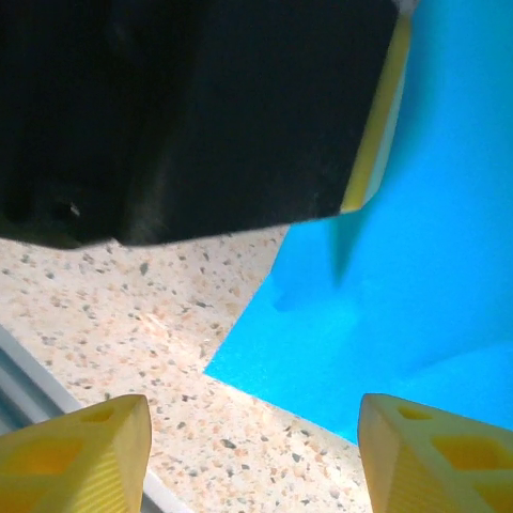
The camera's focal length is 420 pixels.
1. What side-to-side motion aligns the claw with the thin cyan-blue paper sheet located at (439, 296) in millimetres? A rough figure will do.
right 58
2. how far till the fingertips are even with the thin cyan-blue paper sheet
Use millimetres. A rough figure will do. Just the number.
42
3. In the end effector frame, what up/down move lines me up with the thin cyan-blue paper sheet in millimetres? A rough figure will do.
up 6
